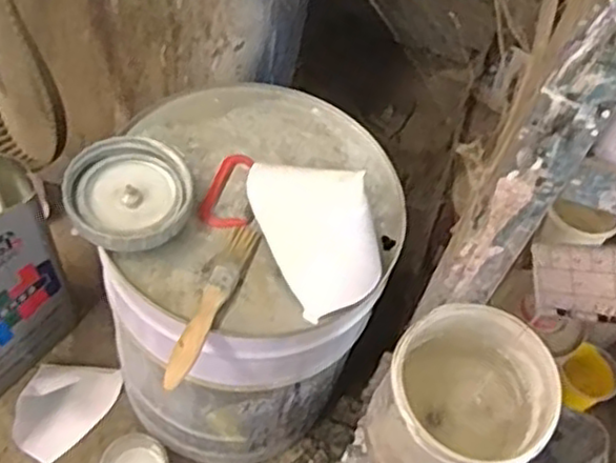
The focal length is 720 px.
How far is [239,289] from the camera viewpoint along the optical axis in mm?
572

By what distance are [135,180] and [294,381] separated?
227 millimetres

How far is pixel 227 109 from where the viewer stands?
0.676 meters

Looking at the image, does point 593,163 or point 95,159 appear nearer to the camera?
point 593,163

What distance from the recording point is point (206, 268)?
579 millimetres

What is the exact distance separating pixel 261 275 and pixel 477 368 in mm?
206

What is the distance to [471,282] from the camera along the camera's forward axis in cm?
53.9

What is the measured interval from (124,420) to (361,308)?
39.4 cm

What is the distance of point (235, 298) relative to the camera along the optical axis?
56.8 centimetres

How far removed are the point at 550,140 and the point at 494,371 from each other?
140mm

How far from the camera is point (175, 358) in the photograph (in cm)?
51.5

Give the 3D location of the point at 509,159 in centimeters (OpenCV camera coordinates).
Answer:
(11.6, -4.2, 42.5)

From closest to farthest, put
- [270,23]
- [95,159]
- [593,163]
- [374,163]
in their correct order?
[593,163], [95,159], [374,163], [270,23]

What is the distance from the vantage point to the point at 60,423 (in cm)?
82.6

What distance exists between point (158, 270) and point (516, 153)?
295mm

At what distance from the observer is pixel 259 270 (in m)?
0.585

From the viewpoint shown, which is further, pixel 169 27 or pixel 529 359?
pixel 169 27

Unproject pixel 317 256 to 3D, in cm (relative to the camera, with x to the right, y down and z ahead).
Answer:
(0.7, 1.9, 55.8)

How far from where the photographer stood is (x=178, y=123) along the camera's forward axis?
65.7cm

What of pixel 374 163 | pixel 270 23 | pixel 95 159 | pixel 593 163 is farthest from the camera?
pixel 270 23

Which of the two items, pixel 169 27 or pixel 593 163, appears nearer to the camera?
pixel 593 163

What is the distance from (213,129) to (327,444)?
1.326 ft

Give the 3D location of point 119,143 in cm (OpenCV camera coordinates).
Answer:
(-15.7, -7.3, 59.7)
